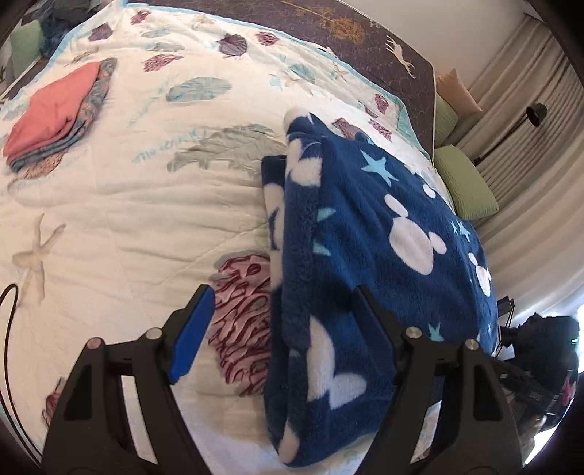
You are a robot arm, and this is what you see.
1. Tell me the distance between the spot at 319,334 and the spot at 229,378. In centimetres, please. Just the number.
6.5
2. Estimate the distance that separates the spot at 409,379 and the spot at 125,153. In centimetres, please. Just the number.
27.9
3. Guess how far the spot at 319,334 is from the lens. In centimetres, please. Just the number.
9.8
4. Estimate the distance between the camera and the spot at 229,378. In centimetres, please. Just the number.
11.1
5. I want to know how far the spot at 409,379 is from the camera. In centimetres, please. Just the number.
4.8
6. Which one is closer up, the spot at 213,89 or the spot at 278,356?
spot at 278,356
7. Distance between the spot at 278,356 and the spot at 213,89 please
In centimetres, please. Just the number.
35.5
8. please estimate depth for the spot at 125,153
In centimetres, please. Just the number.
18.4
